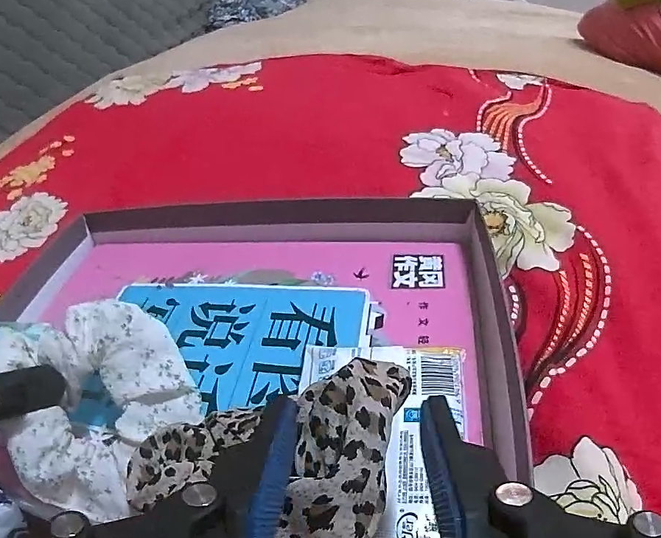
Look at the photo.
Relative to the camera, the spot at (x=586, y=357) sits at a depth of 20 cm.
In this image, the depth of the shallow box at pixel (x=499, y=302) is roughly 20 cm.
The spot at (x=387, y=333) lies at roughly 23 cm from the camera.
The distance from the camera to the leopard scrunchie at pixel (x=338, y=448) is 12 cm.
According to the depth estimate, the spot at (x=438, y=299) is 25 cm from the camera.
